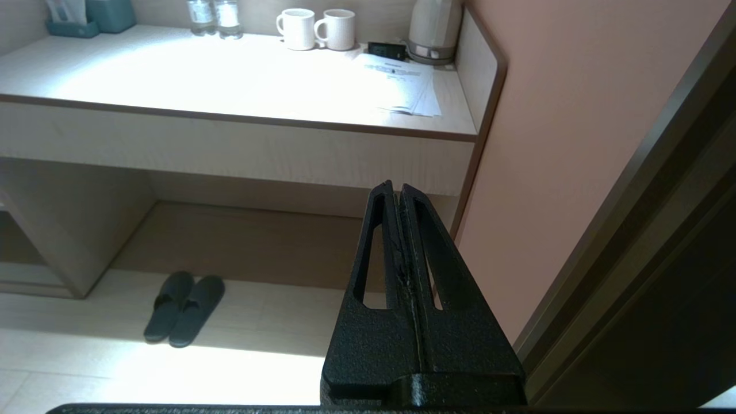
The image puts the surface at [462, 104] at a depth of 855 mm.
The image puts the surface at [30, 305] at a depth of 1233 mm.
The image puts the surface at [273, 146] at a depth of 807 mm.
The image puts the surface at [555, 80] at a depth of 462 mm.
The image puts the surface at [103, 126] at a depth of 801 mm.
The image puts the surface at [585, 124] at a depth of 379 mm.
Relative to the camera, the surface at [145, 202] sits at a depth of 1547 mm.
